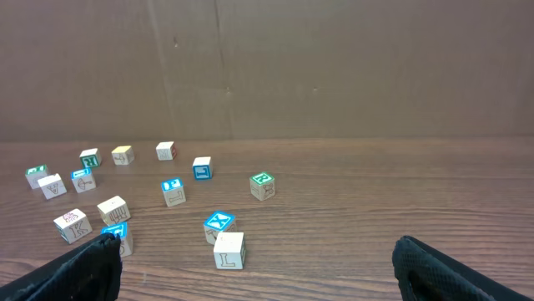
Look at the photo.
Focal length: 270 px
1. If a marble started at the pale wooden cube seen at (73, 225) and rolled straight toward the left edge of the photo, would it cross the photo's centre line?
no
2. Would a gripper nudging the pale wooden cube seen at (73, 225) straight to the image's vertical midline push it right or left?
right
